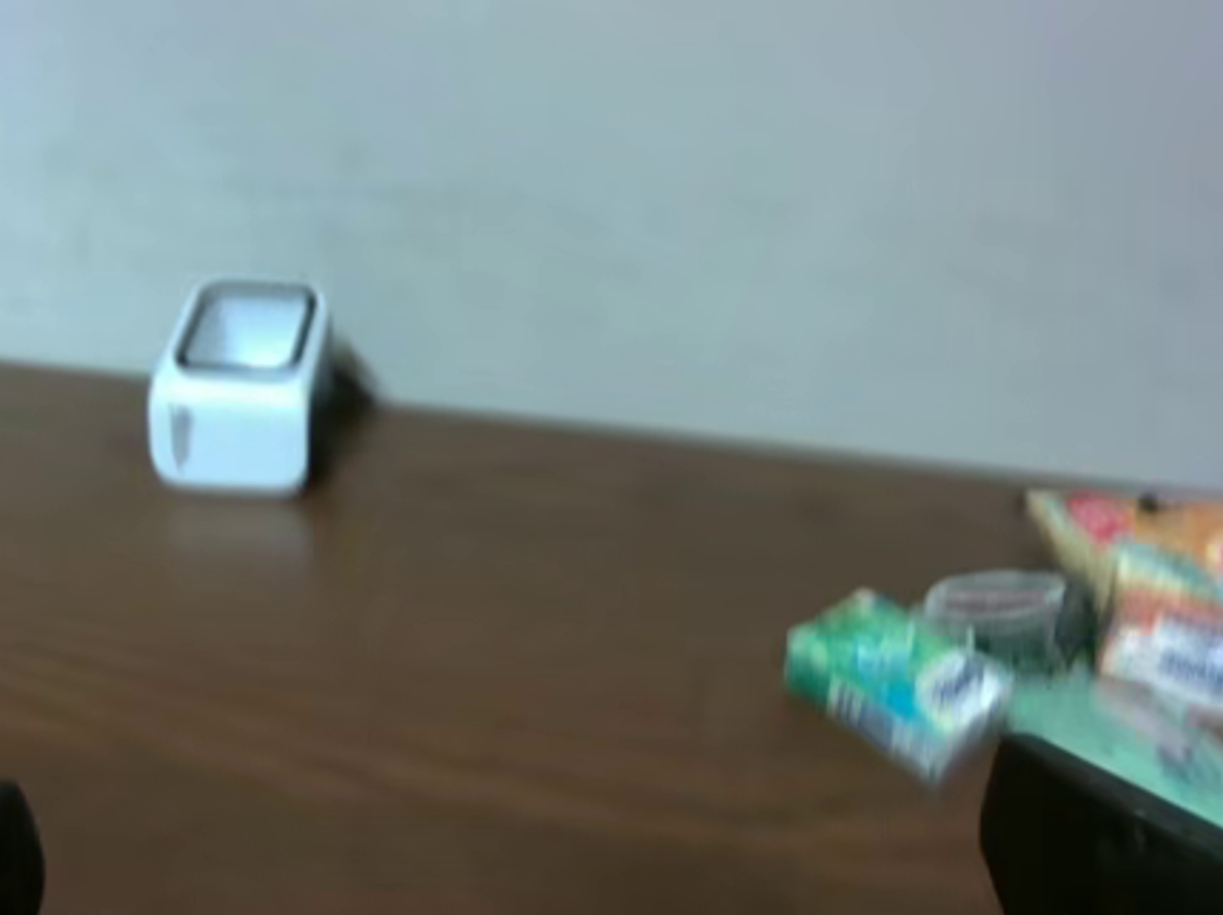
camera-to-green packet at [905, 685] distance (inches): 14
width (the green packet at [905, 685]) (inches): 2
